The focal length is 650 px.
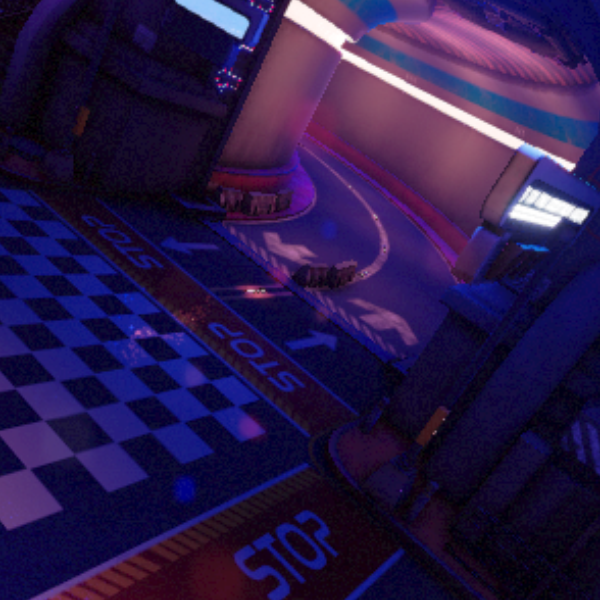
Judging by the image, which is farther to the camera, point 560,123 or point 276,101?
point 560,123

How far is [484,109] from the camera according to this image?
165 ft

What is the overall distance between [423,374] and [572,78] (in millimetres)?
23235

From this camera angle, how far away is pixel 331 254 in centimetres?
3044

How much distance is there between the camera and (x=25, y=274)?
1507 centimetres

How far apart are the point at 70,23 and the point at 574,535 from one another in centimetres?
2164

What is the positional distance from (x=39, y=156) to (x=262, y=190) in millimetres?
12524

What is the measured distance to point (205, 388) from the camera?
47.7ft

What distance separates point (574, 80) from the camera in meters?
33.3

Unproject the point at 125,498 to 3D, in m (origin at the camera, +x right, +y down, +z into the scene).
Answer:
(-2.86, 3.27, 10.30)

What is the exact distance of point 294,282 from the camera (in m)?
24.0

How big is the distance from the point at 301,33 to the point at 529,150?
74.5 feet

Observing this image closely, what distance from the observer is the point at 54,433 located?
10.8 meters

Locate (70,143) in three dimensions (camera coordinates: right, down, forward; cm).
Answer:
(-738, -491, 2084)

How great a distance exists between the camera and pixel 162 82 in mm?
21658

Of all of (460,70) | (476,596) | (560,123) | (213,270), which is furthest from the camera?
(460,70)

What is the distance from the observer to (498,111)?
4844 centimetres

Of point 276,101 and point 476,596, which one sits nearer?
point 476,596

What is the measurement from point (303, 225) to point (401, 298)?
6.47m

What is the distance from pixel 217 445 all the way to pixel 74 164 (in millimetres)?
14140

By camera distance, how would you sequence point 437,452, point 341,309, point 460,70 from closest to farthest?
1. point 437,452
2. point 341,309
3. point 460,70

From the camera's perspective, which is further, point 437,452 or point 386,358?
point 386,358

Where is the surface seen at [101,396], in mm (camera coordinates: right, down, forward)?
(-3884, 1913, 12370)
